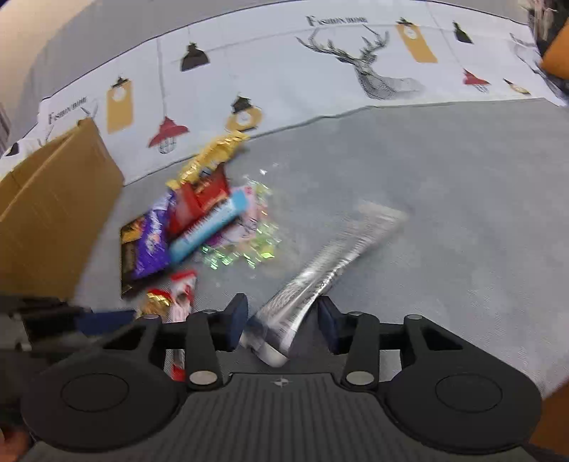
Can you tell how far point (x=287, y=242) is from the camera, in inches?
Estimated at 8.5in.

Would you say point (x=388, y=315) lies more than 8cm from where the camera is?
yes

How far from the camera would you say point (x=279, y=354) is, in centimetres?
About 12.7cm from the camera.

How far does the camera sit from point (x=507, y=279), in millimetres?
Roughly 145mm.

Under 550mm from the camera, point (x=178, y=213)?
yes

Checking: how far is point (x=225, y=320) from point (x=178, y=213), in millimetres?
I'd say 191mm.

